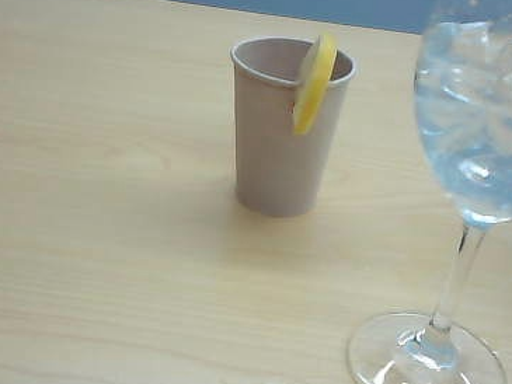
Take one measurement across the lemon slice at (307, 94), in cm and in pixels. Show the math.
Actual span ≈ 5.2 cm
Opposite edges: (295, 134), (327, 34)
Span in pixels = √((327 - 295)² + (134 - 34)²) = 105 px
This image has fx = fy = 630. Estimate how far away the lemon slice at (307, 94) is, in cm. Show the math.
Depth = focal length · actual span / span in pixels = 630 · 5.2 / 105 = 31.2 cm
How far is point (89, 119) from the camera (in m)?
0.473
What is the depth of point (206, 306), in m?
0.320
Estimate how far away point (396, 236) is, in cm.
39.3
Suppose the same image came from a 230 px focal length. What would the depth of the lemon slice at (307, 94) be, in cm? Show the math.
Depth = focal length · actual span / span in pixels = 230 · 5.2 / 105 = 11.4 cm
